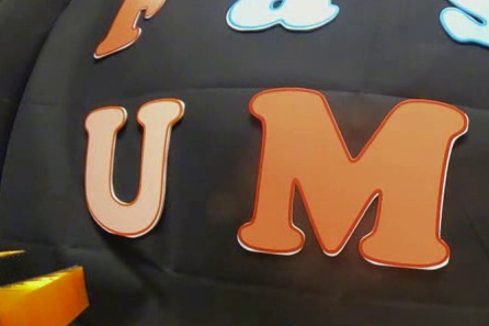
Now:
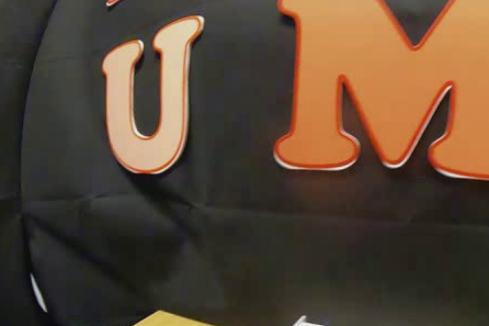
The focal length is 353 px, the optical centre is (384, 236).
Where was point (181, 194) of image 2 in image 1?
[151, 258]
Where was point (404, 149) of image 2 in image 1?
[339, 242]
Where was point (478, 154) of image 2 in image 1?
[396, 247]
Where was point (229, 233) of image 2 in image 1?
[192, 295]
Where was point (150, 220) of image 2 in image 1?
[119, 275]
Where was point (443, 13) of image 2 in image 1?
[379, 130]
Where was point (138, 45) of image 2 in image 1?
[122, 113]
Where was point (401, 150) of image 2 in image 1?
[337, 243]
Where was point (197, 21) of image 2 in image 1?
[179, 105]
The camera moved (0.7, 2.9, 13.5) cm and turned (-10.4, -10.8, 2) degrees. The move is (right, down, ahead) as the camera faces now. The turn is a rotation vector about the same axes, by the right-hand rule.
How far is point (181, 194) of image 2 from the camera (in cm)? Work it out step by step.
Same point in image 1: (151, 258)
Lens distortion: too large to triangulate
Estimated depth ~ 54.5 cm
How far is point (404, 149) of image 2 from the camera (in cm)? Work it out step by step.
Same point in image 1: (339, 242)
Lens distortion: too large to triangulate
Estimated depth ~ 43.8 cm
